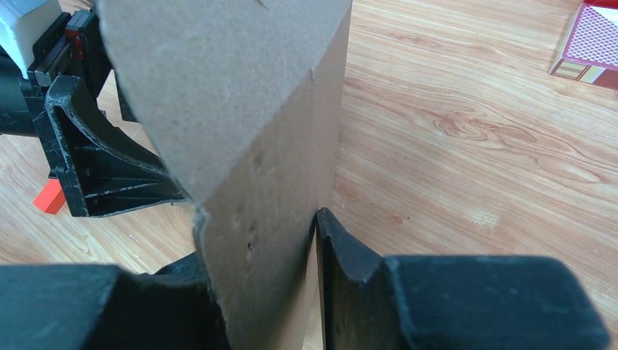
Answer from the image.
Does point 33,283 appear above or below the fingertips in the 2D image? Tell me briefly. Point 33,283 appears below the fingertips in the 2D image.
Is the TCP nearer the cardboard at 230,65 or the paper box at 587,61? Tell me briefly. the cardboard
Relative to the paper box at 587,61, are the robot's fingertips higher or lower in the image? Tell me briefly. In the image, the robot's fingertips appear lower than the paper box at 587,61.
